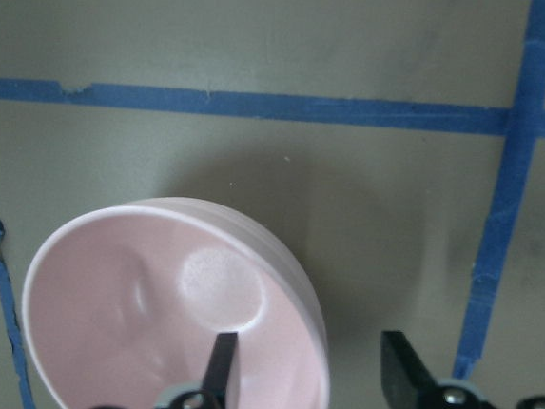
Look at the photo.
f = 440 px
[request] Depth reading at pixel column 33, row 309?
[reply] 17.1 centimeters
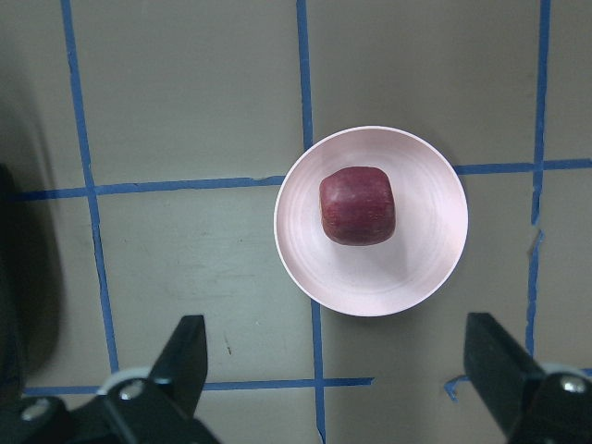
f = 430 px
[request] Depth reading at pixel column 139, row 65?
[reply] 44.5 centimeters
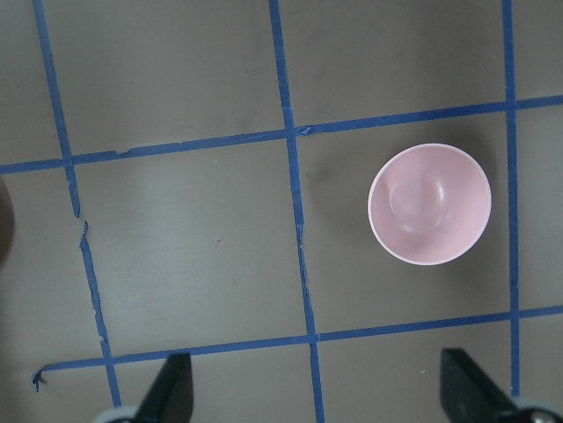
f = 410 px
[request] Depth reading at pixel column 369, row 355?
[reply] 48.1 centimeters
